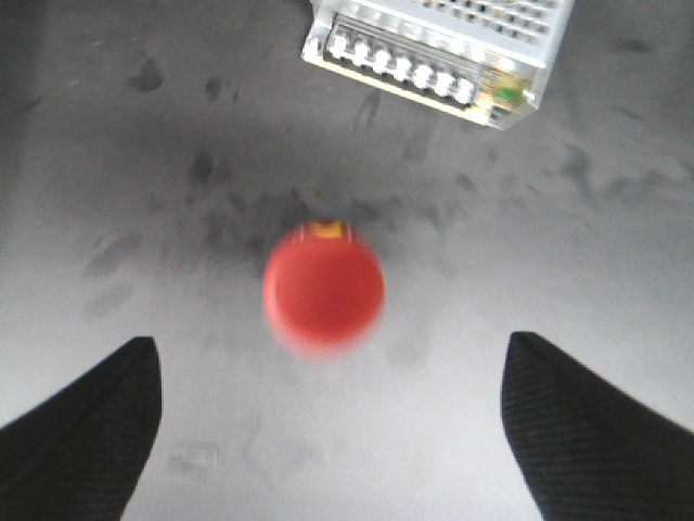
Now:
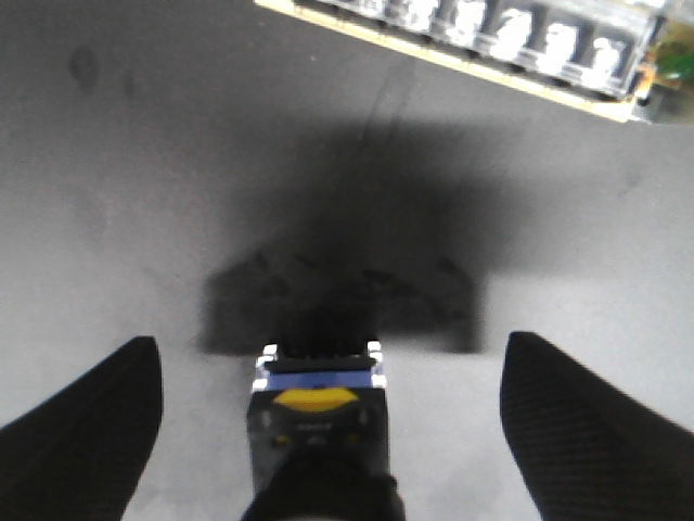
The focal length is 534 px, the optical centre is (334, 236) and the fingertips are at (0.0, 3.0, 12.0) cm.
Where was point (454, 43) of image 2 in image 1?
[397, 79]
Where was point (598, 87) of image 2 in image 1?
[464, 101]
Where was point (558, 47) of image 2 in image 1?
[443, 81]
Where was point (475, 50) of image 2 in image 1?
[406, 82]
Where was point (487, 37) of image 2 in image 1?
[412, 76]
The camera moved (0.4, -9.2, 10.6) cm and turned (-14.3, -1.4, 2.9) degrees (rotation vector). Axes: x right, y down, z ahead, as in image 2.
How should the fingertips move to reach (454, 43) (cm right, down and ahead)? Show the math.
Match in image 1: (397, 79)
Lens distortion: small
Corrected for the turn = (397, 79) rotated by (14.3, 1.4, -2.9) degrees = (406, -86)
Shift in y = -86 - 43 = -129 px
Pixels from centre = -86 - 236 = -322 px
Depth = (focal length * move down - pixels from centre * move ahead) / shift = (534 * (-9.2) - (-322) * 10.6) / (-129) = (-4912.8 - (-3413.2)) / (-129) = -1499.6 / (-129) = 11.6 cm
Right of the camera = (x - centre x) * depth / focal length = (454 - 334) * 11.6 / 534 = 2.6 cm
Down from the camera = (y - centre y) * depth / focal length = (43 - 236) * 11.6 / 534 = -4.2 cm
From the fingertips = (right, down, depth) - fingertips = (2.6, -4.2, 11.6) - (0.0, 3.0, 12.0) = (2.6, -7.2, -0.4) cm
Is that point where the fingertips would close? no
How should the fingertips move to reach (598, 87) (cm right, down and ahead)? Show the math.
Match in image 1: (464, 101)
Lens distortion: small
Corrected for the turn = (464, 101) rotated by (14.3, 1.4, -2.9) degrees = (481, -63)
Shift in y = -63 - 87 = -150 px
Pixels from centre = -63 - 236 = -299 px
Depth = (focal length * move down - pixels from centre * move ahead) / shift = (534 * (-9.2) - (-299) * 10.6) / (-150) = (-4912.8 - (-3169.4)) / (-150) = -1743.4 / (-150) = 11.6 cm
Right of the camera = (x - centre x) * depth / focal length = (598 - 334) * 11.6 / 534 = 5.7 cm
Down from the camera = (y - centre y) * depth / focal length = (87 - 236) * 11.6 / 534 = -3.2 cm
From the fingertips = (right, down, depth) - fingertips = (5.7, -3.2, 11.6) - (0.0, 3.0, 12.0) = (5.7, -6.2, -0.4) cm
Is that point where the fingertips would close? no
